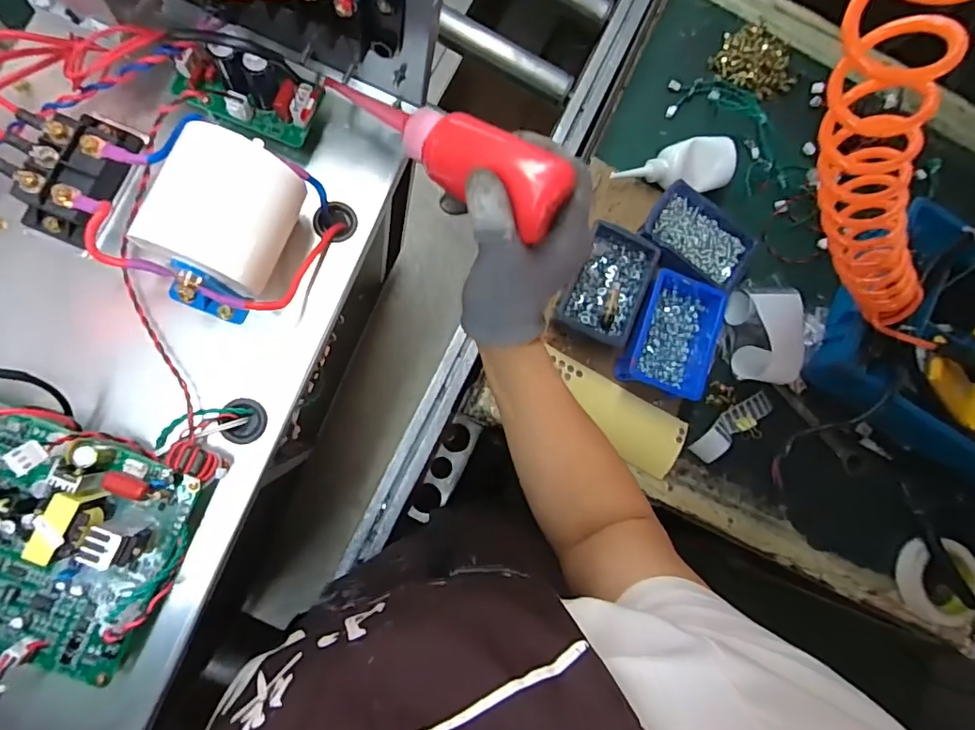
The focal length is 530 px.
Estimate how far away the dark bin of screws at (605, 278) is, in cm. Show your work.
Edge pixels: (630, 231), (585, 338)
Physical size parallel to the image plane ~ 14.9 cm
Apparent size = sqrt((630 - 585)**2 + (338 - 231)**2) = 116 px
Depth = focal length * physical size / apparent size = 530 * 14.9 / 116 = 68.1 cm
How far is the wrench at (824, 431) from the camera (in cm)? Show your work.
Edge pixels: (786, 386), (861, 472)
Physical size parallel to the image plane ~ 15.5 cm
Apparent size = sqrt((861 - 786)**2 + (472 - 386)**2) = 114 px
Depth = focal length * physical size / apparent size = 530 * 15.5 / 114 = 72.1 cm
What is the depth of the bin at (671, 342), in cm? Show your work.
Edge pixels: (694, 278), (659, 390)
Physical size parallel to the image plane ~ 15.1 cm
Apparent size = sqrt((694 - 659)**2 + (390 - 278)**2) = 117 px
Depth = focal length * physical size / apparent size = 530 * 15.1 / 117 = 68.4 cm
